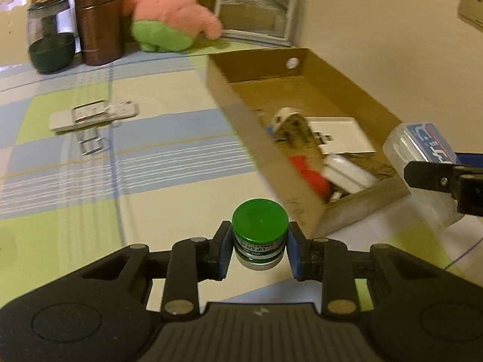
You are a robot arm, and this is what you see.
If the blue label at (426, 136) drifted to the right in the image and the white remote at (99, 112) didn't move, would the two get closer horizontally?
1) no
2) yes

1)

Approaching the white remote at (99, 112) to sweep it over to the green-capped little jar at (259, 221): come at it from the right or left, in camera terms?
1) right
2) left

2)

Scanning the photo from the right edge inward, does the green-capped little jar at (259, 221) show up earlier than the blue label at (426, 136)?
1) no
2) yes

1)

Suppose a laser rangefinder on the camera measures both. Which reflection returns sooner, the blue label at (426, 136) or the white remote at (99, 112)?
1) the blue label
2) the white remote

1)

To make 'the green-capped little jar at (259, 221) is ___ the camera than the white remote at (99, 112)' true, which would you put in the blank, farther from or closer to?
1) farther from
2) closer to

2)

